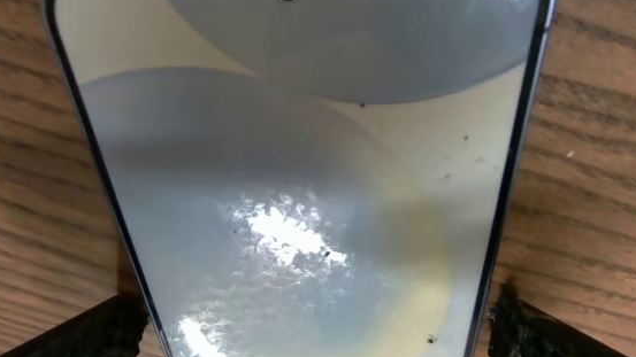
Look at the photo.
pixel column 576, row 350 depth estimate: 66 millimeters.
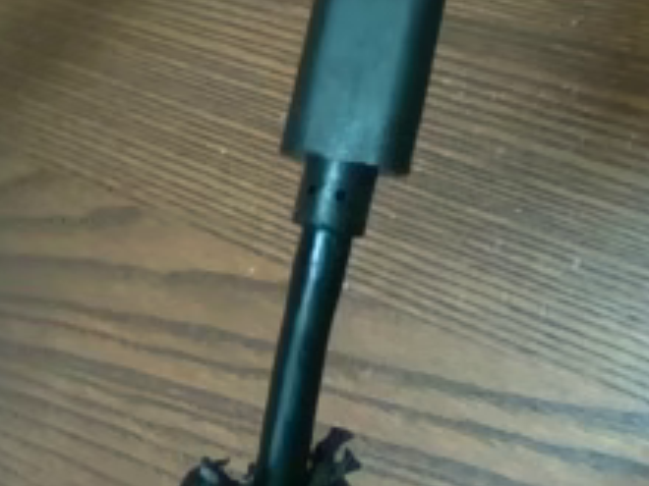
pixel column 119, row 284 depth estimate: 329 millimeters.
